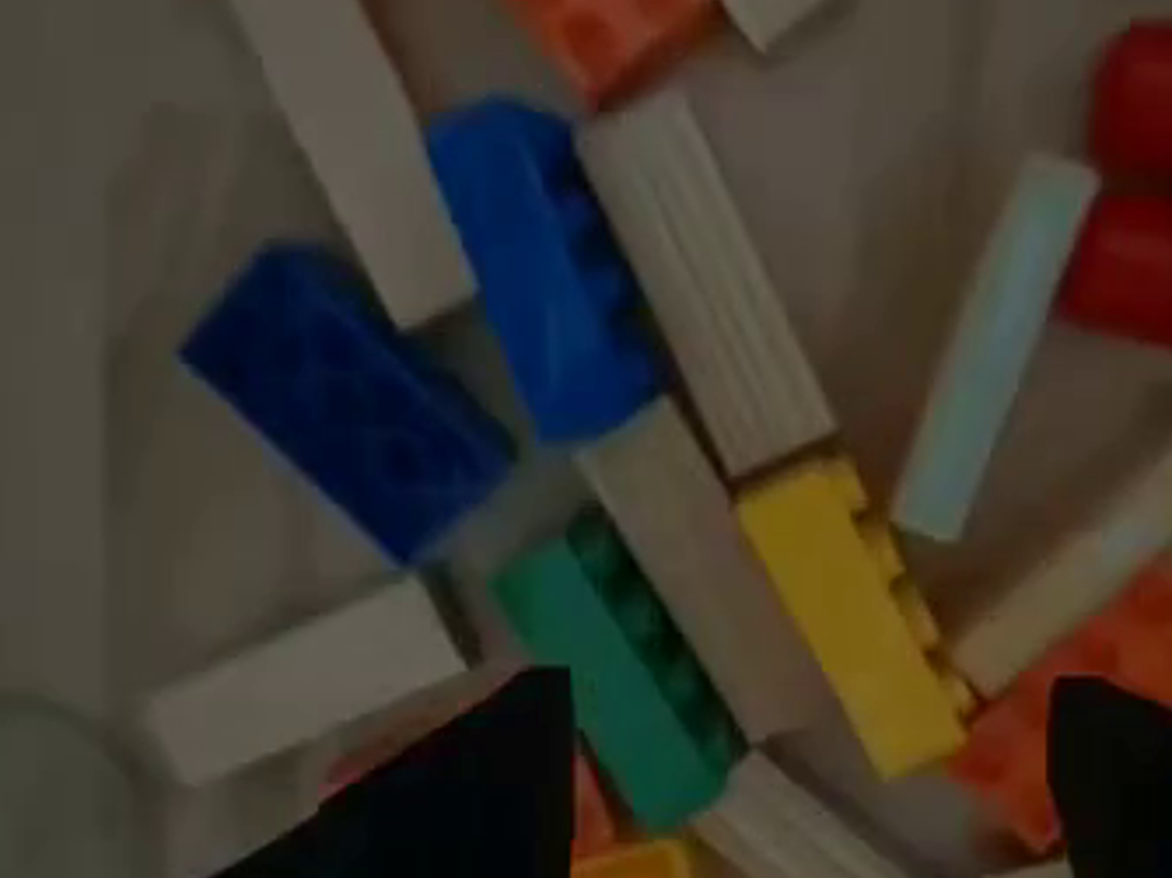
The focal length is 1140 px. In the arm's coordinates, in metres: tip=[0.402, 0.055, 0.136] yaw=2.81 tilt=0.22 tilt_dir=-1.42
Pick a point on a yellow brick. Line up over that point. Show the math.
Yellow brick: at (830, 557)
Going straight down, the gripper lands at: (828, 533)
Offset right in the picture ~ 0.000 m
Offset up in the picture ~ -0.004 m
Picture right, in the arm's axes = (cos(yaw), sin(yaw)) = (cos(2.81), sin(2.81)) = (-0.946, 0.326)
Picture up, in the arm's axes = (-sin(yaw), cos(yaw)) = (-0.326, -0.946)
Move = offset right * picture right + offset up * picture up = 0.000 * (-0.946, 0.326) + (-0.004) * (-0.326, -0.946) = (0.001, 0.004) m
Target = tip + move = (0.402, 0.055) + (0.001, 0.004) = (0.403, 0.059) m
Distance to move = sqrt(0.001**2 + 0.004**2) = 0.004 m
Lined up already (within 0.02 m)? 0.004 < 0.02, so yes
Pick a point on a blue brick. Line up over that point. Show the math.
Blue brick: at (379, 428)
Going straight down, the gripper lands at: (828, 533)
Offset right in the picture ~ -0.092 m
Offset up in the picture ~ 0.018 m
Picture right, in the arm's axes = (cos(yaw), sin(yaw)) = (cos(2.81), sin(2.81)) = (-0.946, 0.326)
Picture up, in the arm's axes = (-sin(yaw), cos(yaw)) = (-0.326, -0.946)
Move = offset right * picture right + offset up * picture up = -0.092 * (-0.946, 0.326) + 0.018 * (-0.326, -0.946) = (0.081, -0.047) m
Target = tip + move = (0.402, 0.055) + (0.081, -0.047) = (0.483, 0.008) m
Distance to move = sqrt(0.081**2 + (-0.047)**2) = 0.094 m
Lined up already (within 0.02 m)? 0.094 >= 0.02, so no
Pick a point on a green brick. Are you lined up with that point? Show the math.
Green brick: at (582, 606)
Going straight down, the gripper lands at: (828, 533)
Offset right in the picture ~ -0.049 m
Offset up in the picture ~ -0.017 m
Picture right, in the arm's axes = (cos(yaw), sin(yaw)) = (cos(2.81), sin(2.81)) = (-0.946, 0.326)
Picture up, in the arm's axes = (-sin(yaw), cos(yaw)) = (-0.326, -0.946)
Move = offset right * picture right + offset up * picture up = -0.049 * (-0.946, 0.326) + (-0.017) * (-0.326, -0.946) = (0.052, 0.000) m
Target = tip + move = (0.402, 0.055) + (0.052, 0.000) = (0.454, 0.055) m
Distance to move = sqrt(0.052**2 + 0.000**2) = 0.052 m
Lined up (within 0.02 m)? 0.052 >= 0.02, so no
